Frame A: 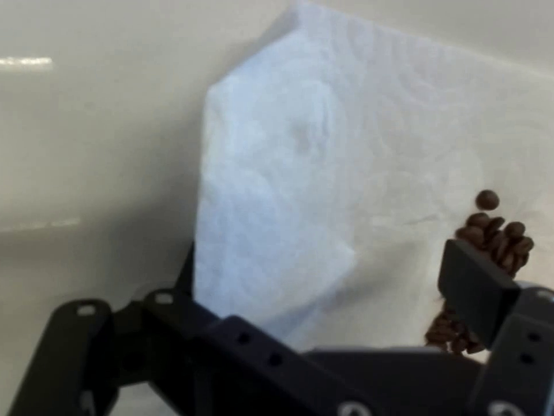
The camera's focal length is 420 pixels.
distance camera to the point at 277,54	5.3 inches
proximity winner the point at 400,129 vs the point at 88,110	The point at 88,110
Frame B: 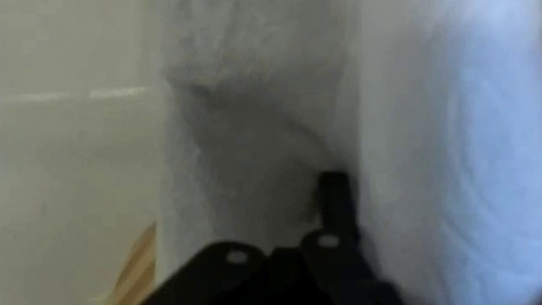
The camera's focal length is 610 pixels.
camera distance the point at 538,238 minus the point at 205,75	-1.4 inches
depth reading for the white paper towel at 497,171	4.7 inches
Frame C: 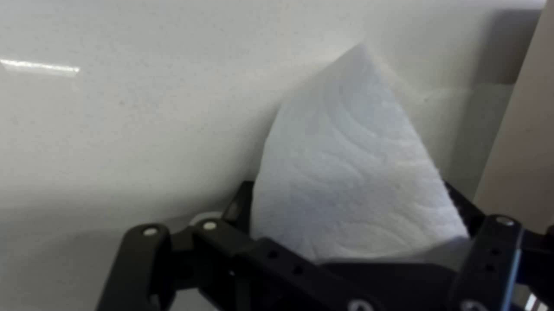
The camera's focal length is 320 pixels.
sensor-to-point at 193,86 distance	5.0 inches
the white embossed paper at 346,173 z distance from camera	4.9 inches
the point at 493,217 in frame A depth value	7.9 inches
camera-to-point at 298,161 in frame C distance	5.1 inches
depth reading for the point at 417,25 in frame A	5.7 inches
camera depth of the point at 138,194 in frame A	5.4 inches
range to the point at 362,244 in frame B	5.1 inches
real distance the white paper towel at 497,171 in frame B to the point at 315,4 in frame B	2.2 inches
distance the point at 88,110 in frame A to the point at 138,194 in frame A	1.2 inches
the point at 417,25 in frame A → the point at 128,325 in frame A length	5.2 inches
